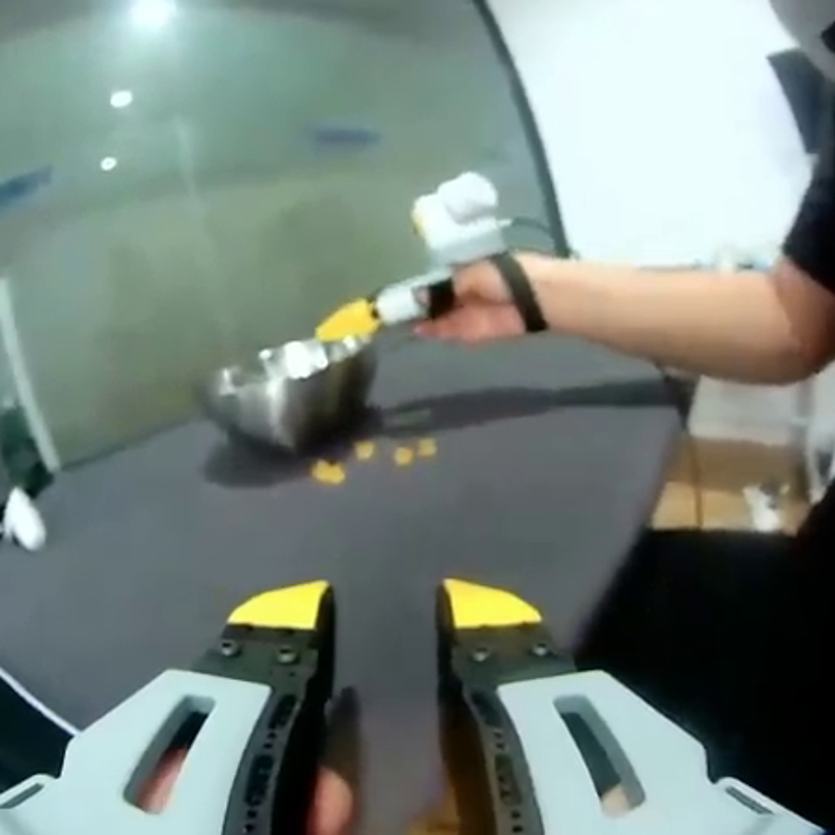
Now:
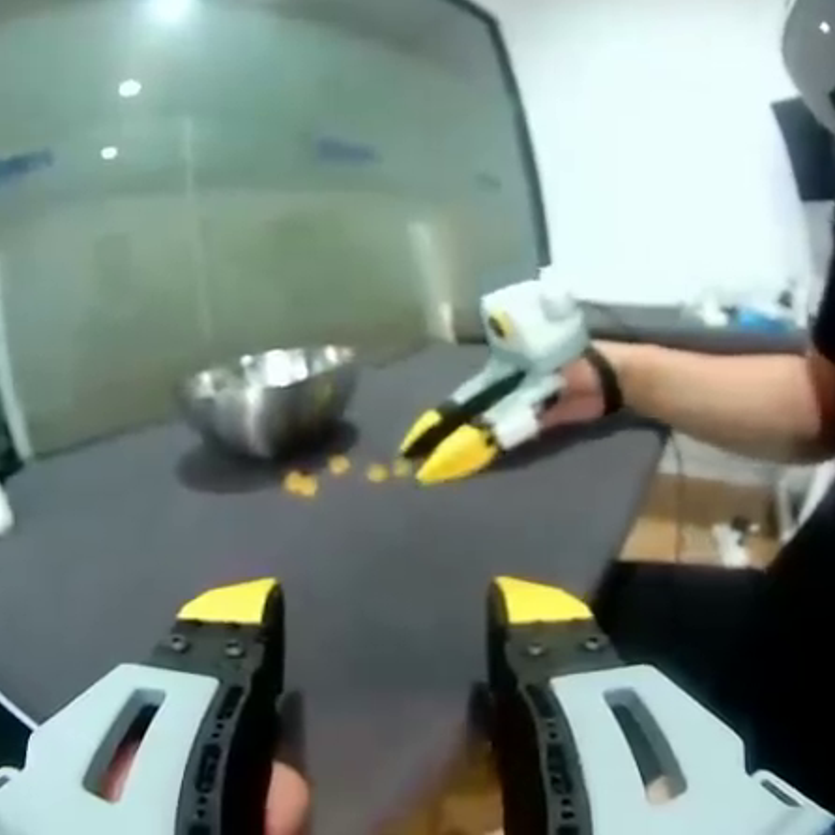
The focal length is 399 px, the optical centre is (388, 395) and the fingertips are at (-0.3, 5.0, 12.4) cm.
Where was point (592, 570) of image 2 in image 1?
[618, 543]
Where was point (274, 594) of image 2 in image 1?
[326, 598]
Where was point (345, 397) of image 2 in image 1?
[366, 382]
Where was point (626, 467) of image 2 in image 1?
[649, 435]
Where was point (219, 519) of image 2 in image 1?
[251, 516]
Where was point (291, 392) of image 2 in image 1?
[312, 382]
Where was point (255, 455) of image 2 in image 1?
[281, 448]
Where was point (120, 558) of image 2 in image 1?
[156, 563]
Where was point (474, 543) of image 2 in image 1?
[503, 520]
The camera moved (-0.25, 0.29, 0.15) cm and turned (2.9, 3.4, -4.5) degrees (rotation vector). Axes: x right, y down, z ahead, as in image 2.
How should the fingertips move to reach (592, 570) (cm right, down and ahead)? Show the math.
Match in image 1: (618, 543)
Lens distortion: too large to triangulate
Depth by eye ≈ 18.2 cm
Right of the camera ≈ 11.1 cm
Down from the camera ≈ 9.5 cm
From the fingertips = (right, down, depth) - fingertips = (11.1, 9.5, 18.2) - (-0.3, 5.0, 12.4) = (11.4, 4.5, 5.8) cm
Would the fingertips close on that exact spot? no
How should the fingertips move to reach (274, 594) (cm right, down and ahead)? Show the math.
Match in image 1: (326, 598)
Lens distortion: too large to triangulate
Depth by eye ≈ 10.1 cm
Right of the camera ≈ -3.3 cm
Down from the camera ≈ 5.7 cm
From the fingertips = (right, down, depth) - fingertips = (-3.3, 5.7, 10.1) - (-0.3, 5.0, 12.4) = (-3.0, 0.7, -2.3) cm
Would the fingertips close on that exact spot? maybe
